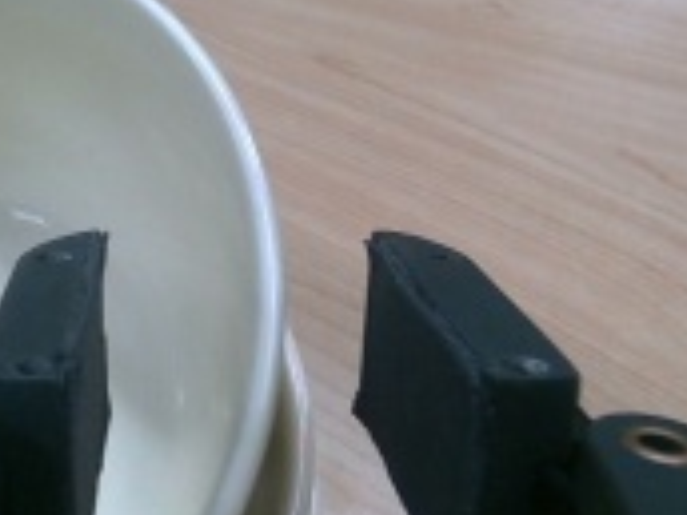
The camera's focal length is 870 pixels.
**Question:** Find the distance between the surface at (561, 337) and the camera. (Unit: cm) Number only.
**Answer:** 24.1

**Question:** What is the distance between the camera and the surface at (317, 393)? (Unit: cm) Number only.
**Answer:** 23.2

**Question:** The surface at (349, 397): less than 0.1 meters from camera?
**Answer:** No.

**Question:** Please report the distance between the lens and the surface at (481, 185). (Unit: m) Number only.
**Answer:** 0.283

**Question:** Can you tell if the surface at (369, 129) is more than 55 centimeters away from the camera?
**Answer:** No.

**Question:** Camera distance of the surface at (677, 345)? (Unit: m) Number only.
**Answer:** 0.237

